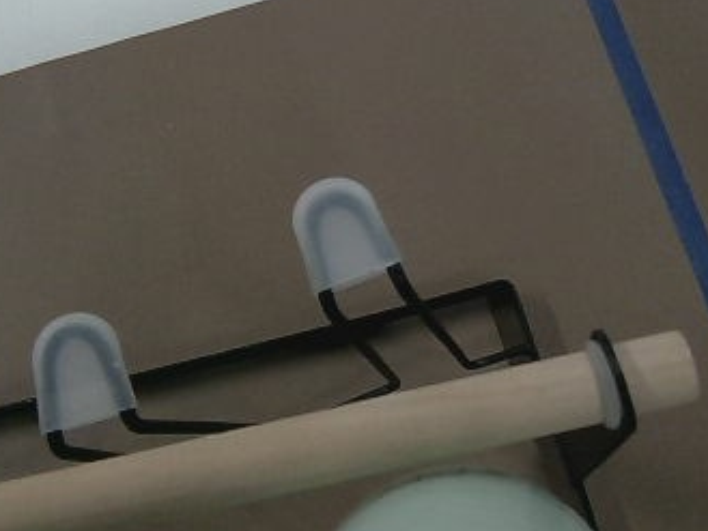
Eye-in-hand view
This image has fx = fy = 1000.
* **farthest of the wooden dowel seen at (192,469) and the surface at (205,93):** the surface at (205,93)
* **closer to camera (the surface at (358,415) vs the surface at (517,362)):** the surface at (358,415)
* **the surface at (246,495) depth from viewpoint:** 19.1 centimetres
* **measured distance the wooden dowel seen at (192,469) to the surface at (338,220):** 6.3 centimetres
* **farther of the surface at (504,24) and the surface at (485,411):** the surface at (504,24)
